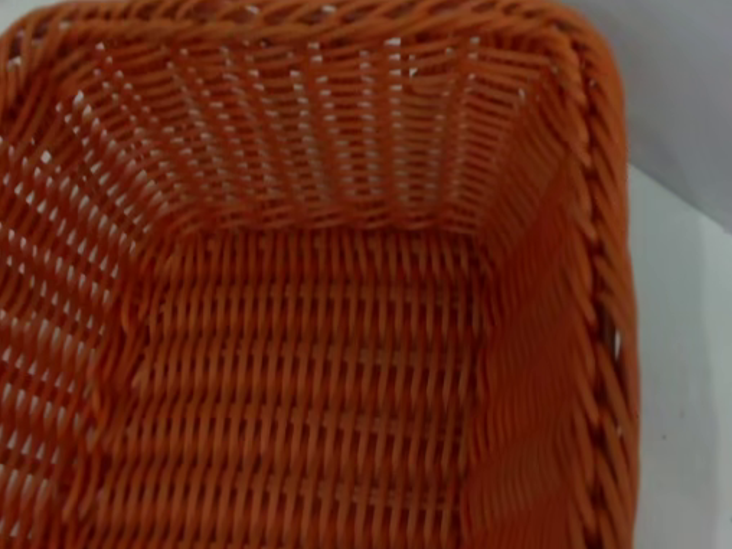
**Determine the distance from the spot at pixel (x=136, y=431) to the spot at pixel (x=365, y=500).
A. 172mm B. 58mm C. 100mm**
C

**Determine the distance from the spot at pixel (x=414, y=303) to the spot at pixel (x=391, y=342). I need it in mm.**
20mm

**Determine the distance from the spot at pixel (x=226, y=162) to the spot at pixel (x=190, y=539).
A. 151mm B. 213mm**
A

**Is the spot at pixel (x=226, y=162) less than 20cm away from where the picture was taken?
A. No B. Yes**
A

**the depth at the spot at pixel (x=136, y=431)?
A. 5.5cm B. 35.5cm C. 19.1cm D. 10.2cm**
B

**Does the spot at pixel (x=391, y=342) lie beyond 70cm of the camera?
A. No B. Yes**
A

